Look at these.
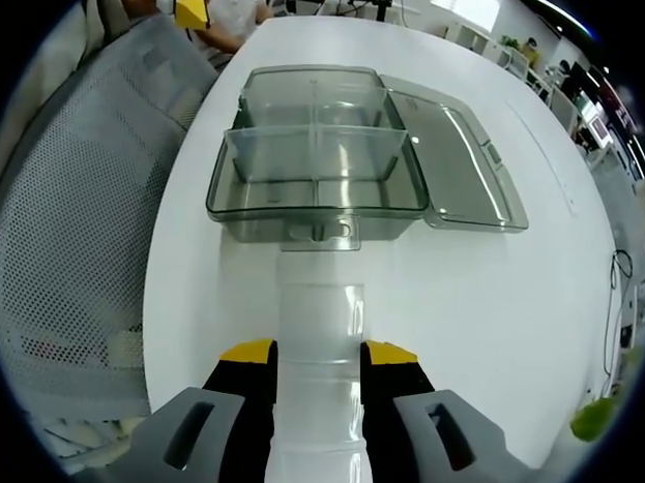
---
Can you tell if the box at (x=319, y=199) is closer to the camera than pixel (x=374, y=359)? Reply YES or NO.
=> NO
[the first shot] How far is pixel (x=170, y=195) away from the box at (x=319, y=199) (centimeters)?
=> 13.0
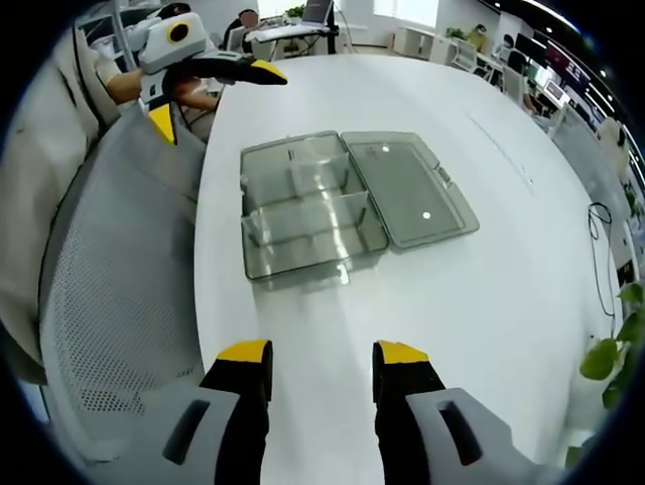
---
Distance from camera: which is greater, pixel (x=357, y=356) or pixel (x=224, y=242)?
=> pixel (x=224, y=242)
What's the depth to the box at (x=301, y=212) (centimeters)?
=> 18.6
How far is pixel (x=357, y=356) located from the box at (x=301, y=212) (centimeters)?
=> 13.7
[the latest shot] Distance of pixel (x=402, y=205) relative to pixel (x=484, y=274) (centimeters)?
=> 13.1
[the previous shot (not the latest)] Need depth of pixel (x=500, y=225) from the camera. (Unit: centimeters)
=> 12.2
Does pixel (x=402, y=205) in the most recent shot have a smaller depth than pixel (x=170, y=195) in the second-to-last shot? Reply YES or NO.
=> NO
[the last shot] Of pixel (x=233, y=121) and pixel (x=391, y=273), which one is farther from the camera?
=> pixel (x=233, y=121)
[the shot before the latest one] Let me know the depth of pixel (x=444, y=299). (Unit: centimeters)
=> 13.3
